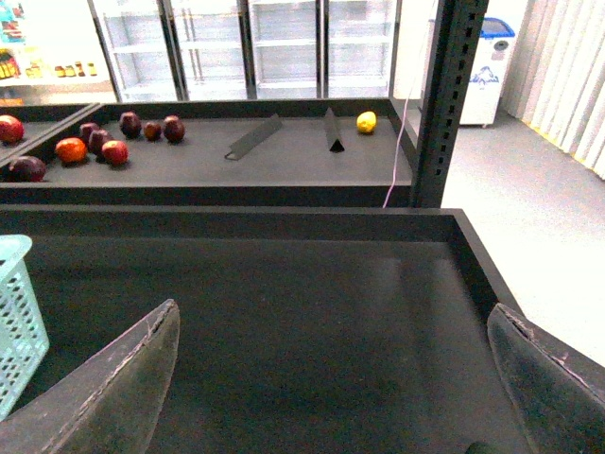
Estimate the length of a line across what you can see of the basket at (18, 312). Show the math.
Real size ≈ 21.1 cm
Opposite edges: (24, 235), (24, 389)
Apparent size = 389 - 235 = 154 px
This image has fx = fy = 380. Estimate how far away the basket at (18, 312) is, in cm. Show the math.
Distance = focal length · real size / apparent size = 380 · 21.1 / 154 = 52.1 cm
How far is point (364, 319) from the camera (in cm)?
63.1
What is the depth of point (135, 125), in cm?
137.4
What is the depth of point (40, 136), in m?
1.234
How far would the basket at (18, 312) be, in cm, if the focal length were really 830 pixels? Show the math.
Distance = focal length · real size / apparent size = 830 · 21.1 / 154 = 113.7 cm
